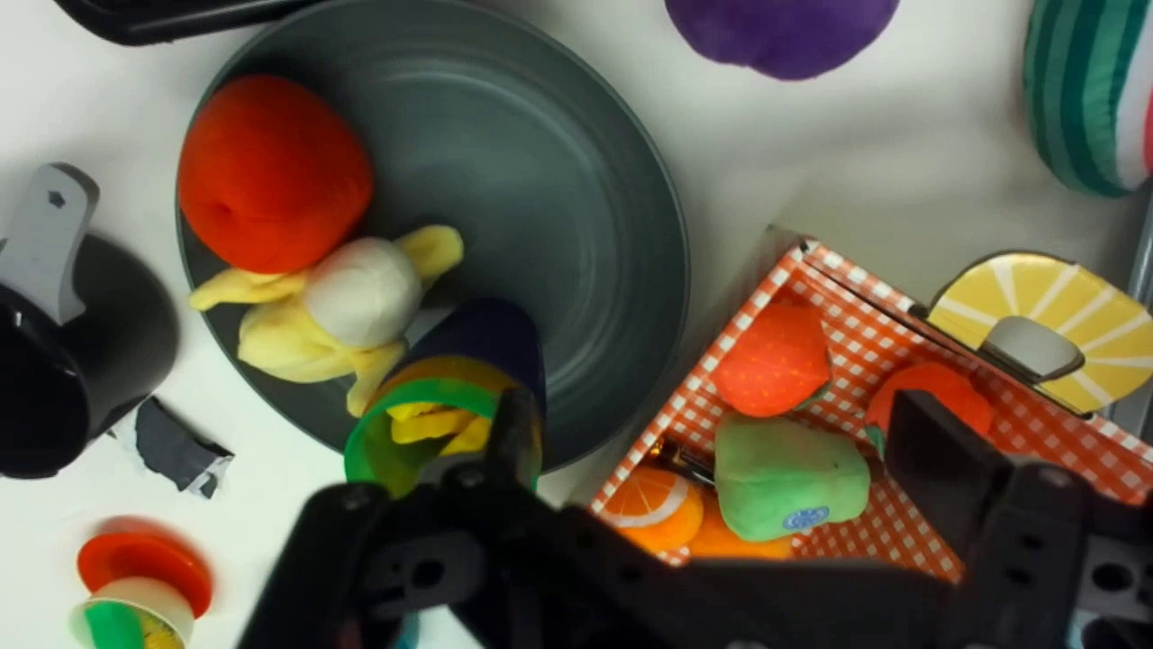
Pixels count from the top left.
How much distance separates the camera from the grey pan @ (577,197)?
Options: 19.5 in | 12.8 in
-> 12.8 in
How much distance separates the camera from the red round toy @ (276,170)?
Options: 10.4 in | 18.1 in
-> 10.4 in
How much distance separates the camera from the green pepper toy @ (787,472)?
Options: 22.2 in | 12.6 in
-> 12.6 in
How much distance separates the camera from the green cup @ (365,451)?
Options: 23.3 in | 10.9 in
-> 10.9 in
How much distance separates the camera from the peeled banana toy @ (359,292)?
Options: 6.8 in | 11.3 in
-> 11.3 in
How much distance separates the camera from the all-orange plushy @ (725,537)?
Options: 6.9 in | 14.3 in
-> 14.3 in
